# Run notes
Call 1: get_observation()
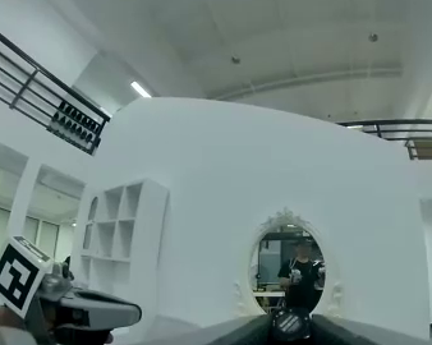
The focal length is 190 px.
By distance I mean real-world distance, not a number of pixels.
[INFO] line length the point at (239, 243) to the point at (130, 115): 2722 millimeters
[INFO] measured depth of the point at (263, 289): 983 millimeters
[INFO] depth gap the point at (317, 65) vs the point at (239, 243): 3085 millimeters
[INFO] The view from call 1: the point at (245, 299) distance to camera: 955 millimeters
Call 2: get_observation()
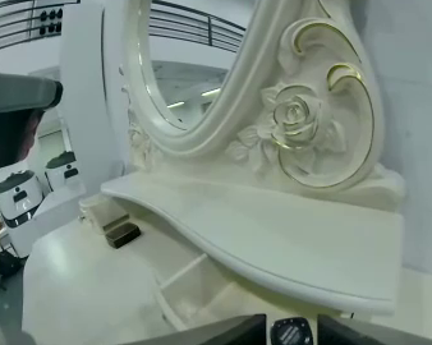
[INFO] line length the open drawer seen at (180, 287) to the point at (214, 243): 56 millimeters
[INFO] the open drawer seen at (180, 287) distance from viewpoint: 173 millimeters
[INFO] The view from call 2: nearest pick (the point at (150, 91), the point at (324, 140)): the point at (324, 140)
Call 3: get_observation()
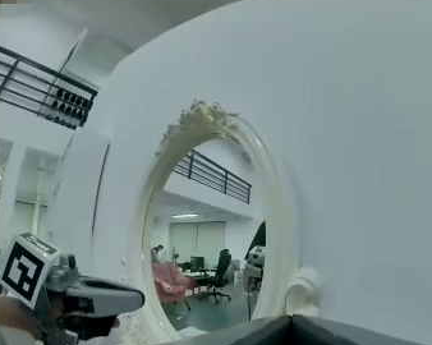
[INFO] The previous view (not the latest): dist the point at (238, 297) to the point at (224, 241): 86 millimeters
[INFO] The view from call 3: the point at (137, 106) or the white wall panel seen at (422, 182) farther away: the point at (137, 106)
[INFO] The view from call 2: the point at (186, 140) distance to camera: 379 millimeters
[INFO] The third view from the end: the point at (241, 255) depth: 1117 millimeters
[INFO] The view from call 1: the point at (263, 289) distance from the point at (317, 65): 5186 millimeters
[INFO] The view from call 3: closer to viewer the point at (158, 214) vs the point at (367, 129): the point at (367, 129)
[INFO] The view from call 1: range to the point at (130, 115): 3100 millimeters
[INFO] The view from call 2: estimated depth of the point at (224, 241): 173 millimeters
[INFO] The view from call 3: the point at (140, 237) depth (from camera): 629 millimeters
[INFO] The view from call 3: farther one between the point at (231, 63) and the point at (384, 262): the point at (231, 63)
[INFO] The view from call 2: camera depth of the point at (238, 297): 198 millimeters
